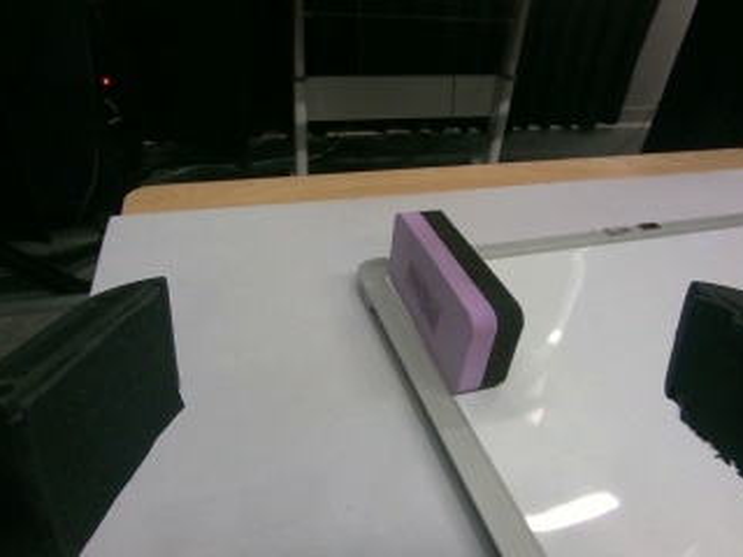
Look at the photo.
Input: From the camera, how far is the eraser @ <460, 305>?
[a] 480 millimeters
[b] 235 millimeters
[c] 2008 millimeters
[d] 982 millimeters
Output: [b] 235 millimeters
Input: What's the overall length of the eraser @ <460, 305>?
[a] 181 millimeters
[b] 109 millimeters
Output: [b] 109 millimeters
